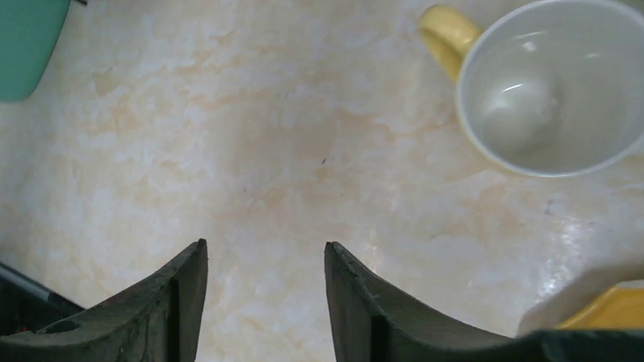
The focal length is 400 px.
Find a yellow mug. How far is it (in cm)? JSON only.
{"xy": [546, 138], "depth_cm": 26.1}
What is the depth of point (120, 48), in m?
0.410
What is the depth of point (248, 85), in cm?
35.1
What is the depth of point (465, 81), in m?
0.192
